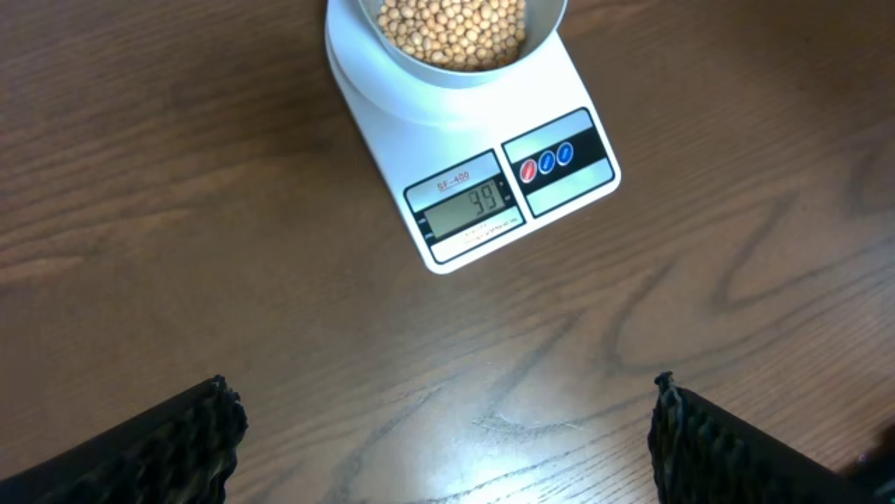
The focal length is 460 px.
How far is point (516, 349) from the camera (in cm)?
31.8
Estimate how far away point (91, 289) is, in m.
0.29
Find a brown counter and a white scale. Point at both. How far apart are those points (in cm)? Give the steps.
Brown counter: at (210, 252), depth ≈ 30.0 cm
White scale: at (399, 140), depth ≈ 29.4 cm
Difference across the image ≈ 14.5 cm
Depth difference = 30.0 - 29.4 = 0.6 cm
Total distance = √(difference across the image² + depth difference²) = √(14.5² + 0.6²) = 14.5 cm
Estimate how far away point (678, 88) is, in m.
0.35
